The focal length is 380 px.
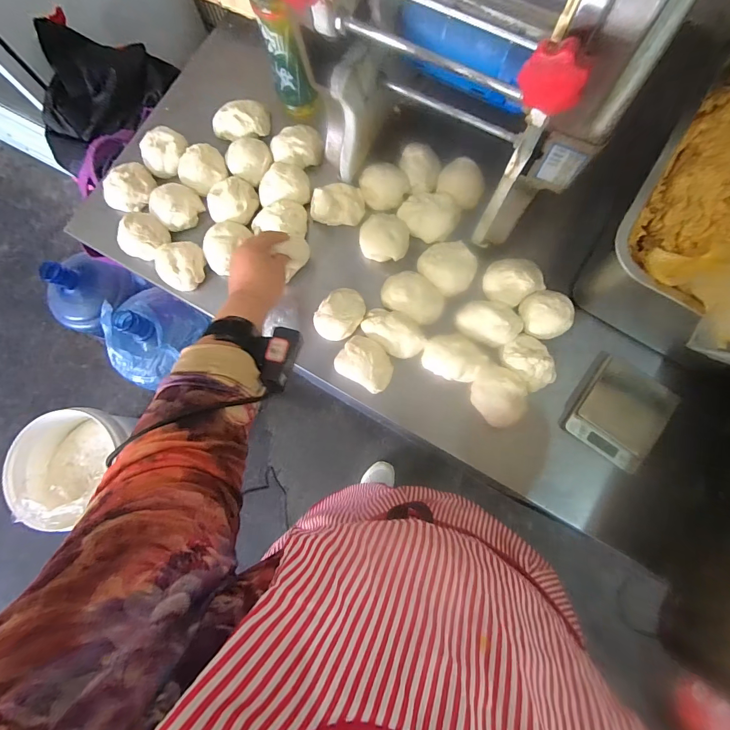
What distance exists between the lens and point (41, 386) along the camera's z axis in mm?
1346

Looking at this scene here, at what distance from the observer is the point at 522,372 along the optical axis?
500mm

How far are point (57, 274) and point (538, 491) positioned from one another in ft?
3.99

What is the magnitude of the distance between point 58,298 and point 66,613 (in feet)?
3.78

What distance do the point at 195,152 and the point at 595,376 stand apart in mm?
659

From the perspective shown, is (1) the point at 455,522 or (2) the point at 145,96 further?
(2) the point at 145,96

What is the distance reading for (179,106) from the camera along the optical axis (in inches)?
24.99

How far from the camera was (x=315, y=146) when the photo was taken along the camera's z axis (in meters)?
0.58

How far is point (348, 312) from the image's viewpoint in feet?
1.70

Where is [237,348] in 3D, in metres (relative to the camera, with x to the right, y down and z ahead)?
(-0.131, -0.016, 0.389)

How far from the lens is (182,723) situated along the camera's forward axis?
129mm

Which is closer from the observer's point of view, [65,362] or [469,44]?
[469,44]

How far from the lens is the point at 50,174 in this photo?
158.4 cm

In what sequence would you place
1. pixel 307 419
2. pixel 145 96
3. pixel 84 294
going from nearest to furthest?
1. pixel 145 96
2. pixel 84 294
3. pixel 307 419

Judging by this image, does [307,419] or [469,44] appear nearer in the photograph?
[469,44]

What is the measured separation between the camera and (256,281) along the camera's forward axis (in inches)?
17.67

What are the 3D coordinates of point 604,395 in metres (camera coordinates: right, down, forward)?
(0.321, 0.041, 0.510)

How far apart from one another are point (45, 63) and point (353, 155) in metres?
0.91

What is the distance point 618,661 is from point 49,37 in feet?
7.49

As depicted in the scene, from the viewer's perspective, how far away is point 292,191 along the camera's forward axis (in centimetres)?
55.7

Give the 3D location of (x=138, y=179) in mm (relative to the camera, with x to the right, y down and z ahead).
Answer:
(-342, -280, 573)

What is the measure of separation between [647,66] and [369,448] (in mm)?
1147

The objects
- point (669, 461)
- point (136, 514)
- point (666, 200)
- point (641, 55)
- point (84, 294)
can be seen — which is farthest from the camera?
point (84, 294)
